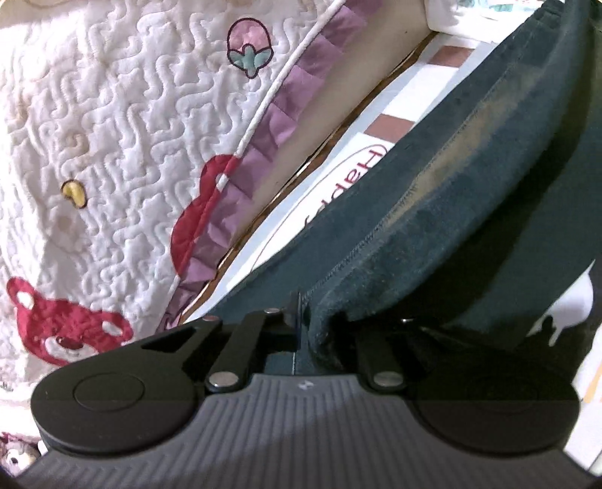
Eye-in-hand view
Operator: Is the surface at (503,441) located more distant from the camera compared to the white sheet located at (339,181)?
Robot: No.
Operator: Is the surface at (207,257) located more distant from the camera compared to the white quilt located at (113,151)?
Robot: Yes.
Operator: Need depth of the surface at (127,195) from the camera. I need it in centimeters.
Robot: 30.2 cm.
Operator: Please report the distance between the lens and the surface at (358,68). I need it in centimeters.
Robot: 36.0 cm.
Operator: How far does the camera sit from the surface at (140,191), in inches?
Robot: 12.1 in.
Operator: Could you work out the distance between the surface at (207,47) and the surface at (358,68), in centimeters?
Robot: 21.7 cm.
